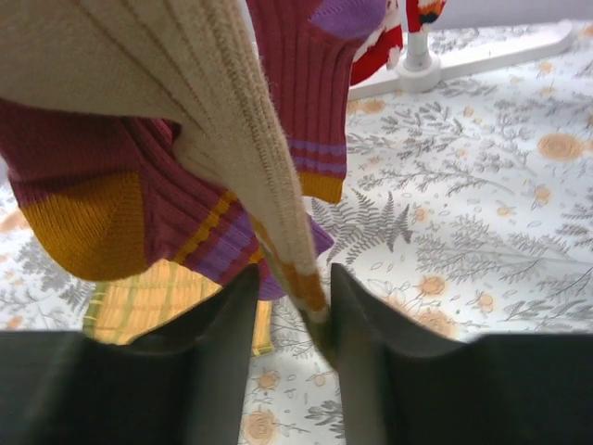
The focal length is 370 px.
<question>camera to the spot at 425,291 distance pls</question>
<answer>13.1in</answer>
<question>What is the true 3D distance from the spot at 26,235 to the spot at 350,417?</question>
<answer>24.9in</answer>
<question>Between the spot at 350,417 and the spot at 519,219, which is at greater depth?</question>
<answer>the spot at 519,219</answer>
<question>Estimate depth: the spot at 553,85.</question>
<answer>16.8in</answer>
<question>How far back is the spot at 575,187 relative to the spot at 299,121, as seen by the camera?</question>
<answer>2.4in</answer>
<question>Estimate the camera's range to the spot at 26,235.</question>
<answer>21.8in</answer>
